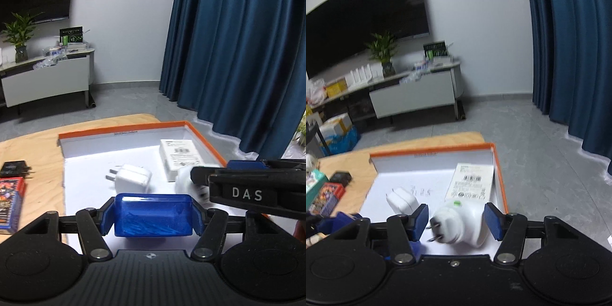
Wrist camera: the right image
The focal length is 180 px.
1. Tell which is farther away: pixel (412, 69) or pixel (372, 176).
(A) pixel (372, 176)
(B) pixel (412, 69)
(B) pixel (412, 69)
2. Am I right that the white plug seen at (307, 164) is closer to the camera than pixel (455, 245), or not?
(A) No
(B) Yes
(A) No
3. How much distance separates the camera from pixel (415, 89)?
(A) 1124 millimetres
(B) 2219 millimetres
(A) 1124 millimetres
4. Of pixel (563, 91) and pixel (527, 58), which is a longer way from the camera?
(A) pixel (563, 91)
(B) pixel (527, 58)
(B) pixel (527, 58)
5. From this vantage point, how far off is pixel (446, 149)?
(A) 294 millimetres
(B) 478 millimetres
(A) 294 millimetres
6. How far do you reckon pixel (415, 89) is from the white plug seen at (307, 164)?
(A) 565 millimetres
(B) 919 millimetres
(B) 919 millimetres
